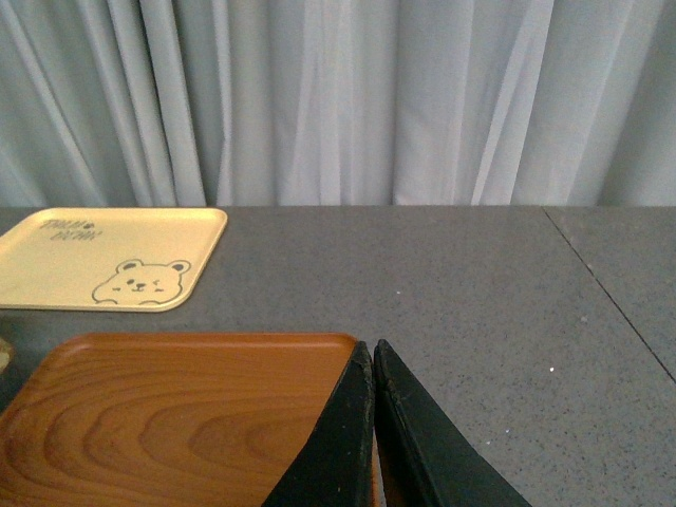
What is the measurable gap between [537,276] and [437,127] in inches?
9.28

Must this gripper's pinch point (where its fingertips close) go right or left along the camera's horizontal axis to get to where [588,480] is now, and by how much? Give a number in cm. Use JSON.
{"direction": "right", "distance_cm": 17.7}

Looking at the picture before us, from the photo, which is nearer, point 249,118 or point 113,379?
point 113,379

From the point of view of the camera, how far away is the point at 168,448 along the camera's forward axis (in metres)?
0.330

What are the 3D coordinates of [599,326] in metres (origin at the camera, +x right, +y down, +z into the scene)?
(0.275, 0.072, 0.440)

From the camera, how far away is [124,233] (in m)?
0.611

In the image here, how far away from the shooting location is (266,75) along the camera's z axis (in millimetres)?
572

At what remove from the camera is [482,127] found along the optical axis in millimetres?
578

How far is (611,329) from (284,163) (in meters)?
0.468

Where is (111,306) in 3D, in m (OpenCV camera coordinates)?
(-0.252, 0.054, 0.465)

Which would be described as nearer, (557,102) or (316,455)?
(316,455)

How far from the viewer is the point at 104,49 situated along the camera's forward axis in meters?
0.541

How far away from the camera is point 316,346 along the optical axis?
1.364ft

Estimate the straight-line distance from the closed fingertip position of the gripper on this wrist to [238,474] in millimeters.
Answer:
265

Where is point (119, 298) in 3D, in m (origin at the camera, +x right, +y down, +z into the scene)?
(-0.256, 0.047, 0.490)

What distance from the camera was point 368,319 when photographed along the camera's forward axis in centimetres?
45.4

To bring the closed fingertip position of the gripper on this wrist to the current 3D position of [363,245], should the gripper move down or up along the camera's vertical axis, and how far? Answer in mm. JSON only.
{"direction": "up", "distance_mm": 40}

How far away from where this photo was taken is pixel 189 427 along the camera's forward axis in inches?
13.57

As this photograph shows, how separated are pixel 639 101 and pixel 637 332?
358 millimetres

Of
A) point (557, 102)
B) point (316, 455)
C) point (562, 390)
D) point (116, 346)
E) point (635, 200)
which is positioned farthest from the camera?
point (635, 200)

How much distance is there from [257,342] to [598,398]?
1.036 feet

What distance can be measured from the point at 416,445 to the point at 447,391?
0.332 meters

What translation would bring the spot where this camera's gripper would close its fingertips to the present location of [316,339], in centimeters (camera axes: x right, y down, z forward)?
(-2.9, 5.8, 31.6)

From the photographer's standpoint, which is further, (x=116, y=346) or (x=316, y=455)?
(x=116, y=346)

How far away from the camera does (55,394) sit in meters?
0.374

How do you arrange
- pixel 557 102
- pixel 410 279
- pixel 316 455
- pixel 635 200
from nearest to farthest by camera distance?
pixel 316 455 → pixel 410 279 → pixel 557 102 → pixel 635 200

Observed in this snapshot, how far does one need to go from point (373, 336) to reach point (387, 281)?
3.77 inches
